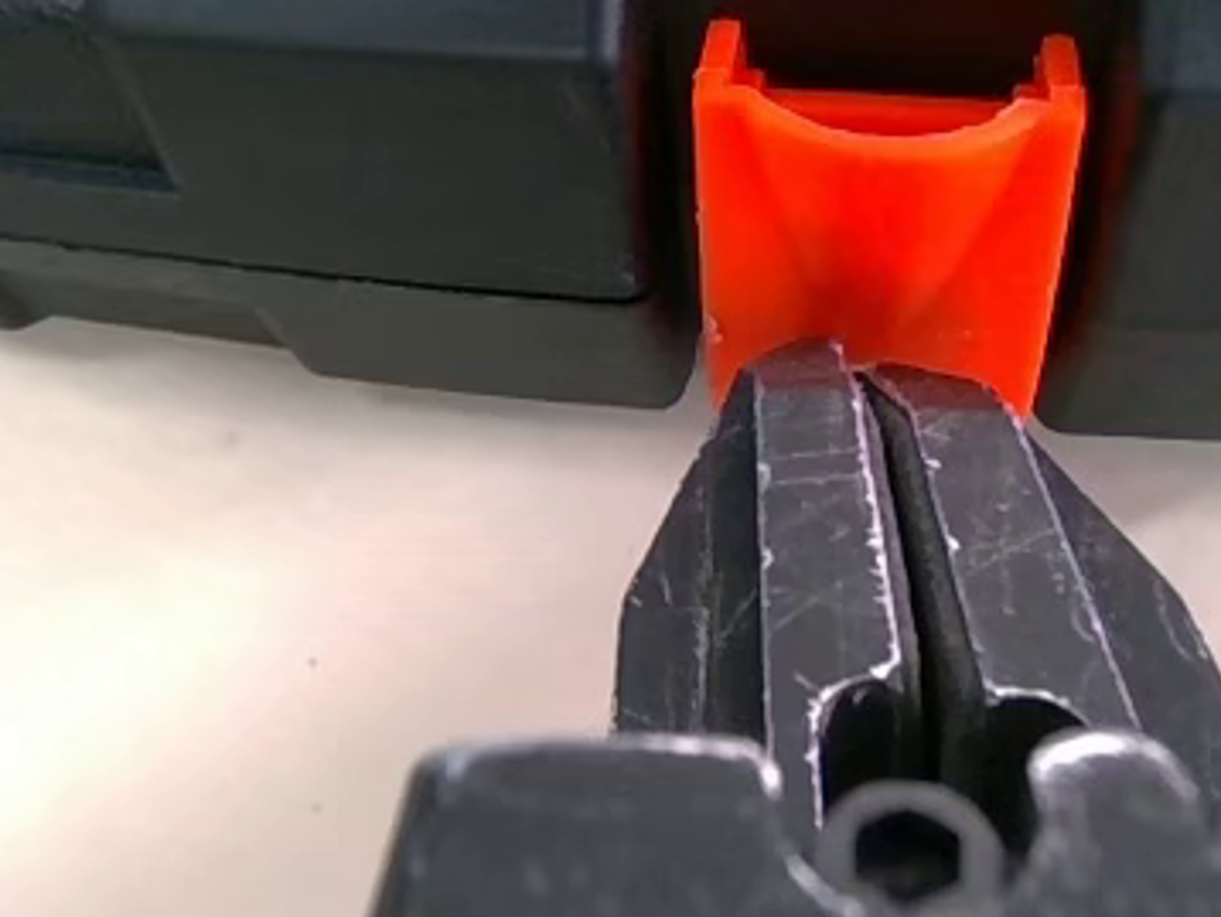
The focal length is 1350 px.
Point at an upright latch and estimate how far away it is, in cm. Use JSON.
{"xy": [891, 206], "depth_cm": 9.5}
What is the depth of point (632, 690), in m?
0.064
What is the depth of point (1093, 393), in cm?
11.6
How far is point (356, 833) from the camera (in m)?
0.123
